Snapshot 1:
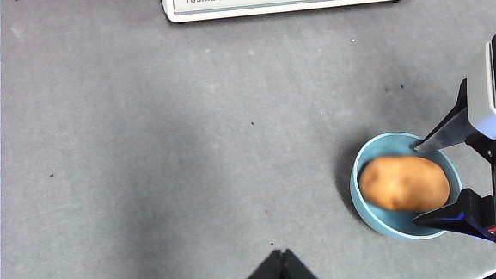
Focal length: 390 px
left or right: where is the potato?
right
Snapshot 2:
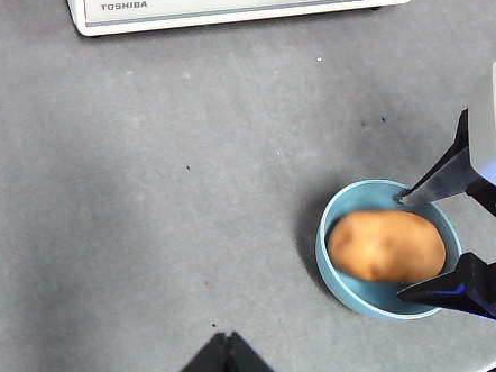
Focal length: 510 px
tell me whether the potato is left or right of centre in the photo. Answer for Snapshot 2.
right
